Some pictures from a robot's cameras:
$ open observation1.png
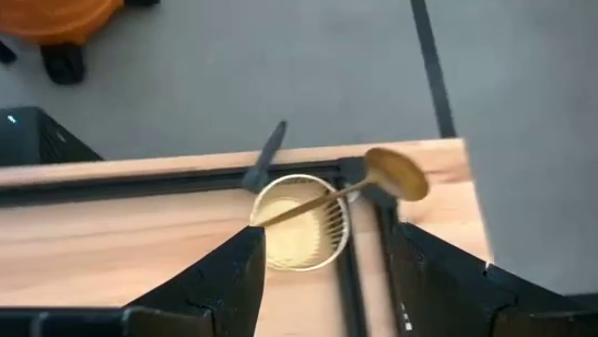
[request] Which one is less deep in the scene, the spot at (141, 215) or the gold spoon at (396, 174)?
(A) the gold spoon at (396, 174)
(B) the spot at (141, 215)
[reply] (A) the gold spoon at (396, 174)
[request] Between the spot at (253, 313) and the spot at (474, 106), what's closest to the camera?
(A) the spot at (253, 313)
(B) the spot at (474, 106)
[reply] (A) the spot at (253, 313)
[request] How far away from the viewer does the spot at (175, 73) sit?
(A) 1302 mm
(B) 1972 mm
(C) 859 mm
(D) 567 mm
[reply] (A) 1302 mm
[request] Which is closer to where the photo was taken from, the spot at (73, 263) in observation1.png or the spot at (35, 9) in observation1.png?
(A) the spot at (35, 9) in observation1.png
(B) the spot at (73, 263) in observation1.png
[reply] (B) the spot at (73, 263) in observation1.png
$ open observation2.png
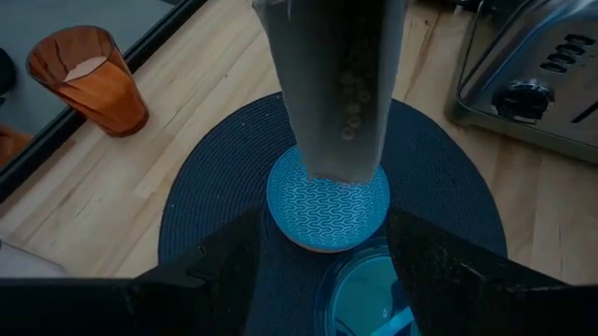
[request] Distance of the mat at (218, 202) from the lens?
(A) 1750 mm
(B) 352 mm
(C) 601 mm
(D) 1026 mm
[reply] (B) 352 mm
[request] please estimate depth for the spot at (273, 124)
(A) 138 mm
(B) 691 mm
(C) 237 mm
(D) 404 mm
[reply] (D) 404 mm
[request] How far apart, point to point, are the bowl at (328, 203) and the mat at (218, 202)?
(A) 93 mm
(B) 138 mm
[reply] (B) 138 mm
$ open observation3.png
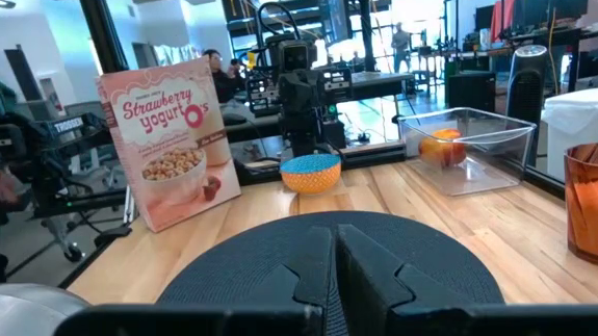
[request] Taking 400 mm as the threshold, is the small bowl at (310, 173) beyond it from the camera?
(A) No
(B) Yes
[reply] (B) Yes
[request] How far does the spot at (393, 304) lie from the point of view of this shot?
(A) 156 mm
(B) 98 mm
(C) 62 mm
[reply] (C) 62 mm
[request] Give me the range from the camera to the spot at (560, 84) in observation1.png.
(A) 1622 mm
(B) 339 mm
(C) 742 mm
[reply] (A) 1622 mm
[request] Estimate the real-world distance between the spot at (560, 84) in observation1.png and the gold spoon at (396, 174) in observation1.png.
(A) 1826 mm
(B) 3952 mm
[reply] (A) 1826 mm
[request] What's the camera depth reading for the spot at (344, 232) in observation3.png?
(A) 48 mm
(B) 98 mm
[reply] (B) 98 mm
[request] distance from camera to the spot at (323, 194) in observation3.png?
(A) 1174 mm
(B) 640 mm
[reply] (B) 640 mm
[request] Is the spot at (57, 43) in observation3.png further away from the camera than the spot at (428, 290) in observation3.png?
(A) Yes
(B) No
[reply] (A) Yes
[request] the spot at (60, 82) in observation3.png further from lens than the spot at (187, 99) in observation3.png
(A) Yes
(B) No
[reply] (A) Yes
